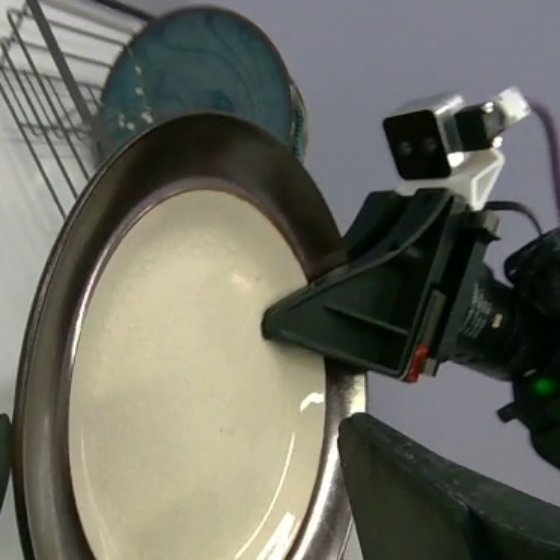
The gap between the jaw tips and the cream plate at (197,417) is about 9.0 centimetres.
